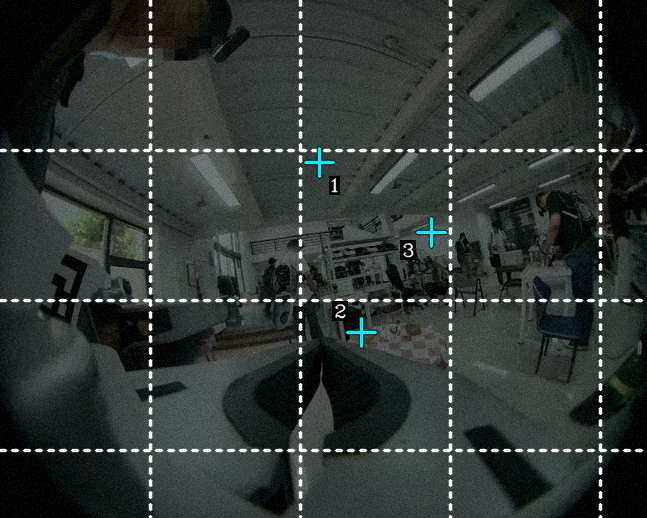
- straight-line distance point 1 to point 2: 2.4 m.
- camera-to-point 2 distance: 1.0 m.
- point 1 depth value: 2.1 m.
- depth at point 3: 5.3 m.
